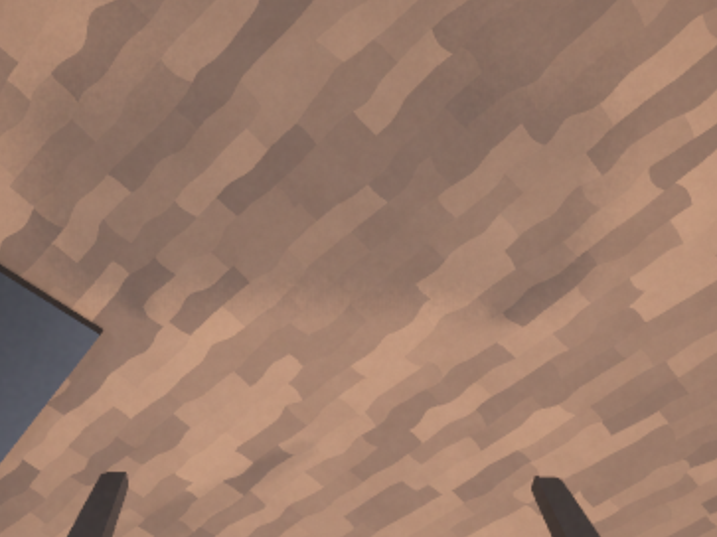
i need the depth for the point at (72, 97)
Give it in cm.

14.4 cm.

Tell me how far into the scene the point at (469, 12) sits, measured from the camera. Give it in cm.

14.7 cm.

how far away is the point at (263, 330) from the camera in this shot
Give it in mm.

184 mm.

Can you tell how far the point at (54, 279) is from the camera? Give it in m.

0.168 m.

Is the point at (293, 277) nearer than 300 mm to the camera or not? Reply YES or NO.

YES.

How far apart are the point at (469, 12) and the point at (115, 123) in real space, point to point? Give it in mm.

105 mm.

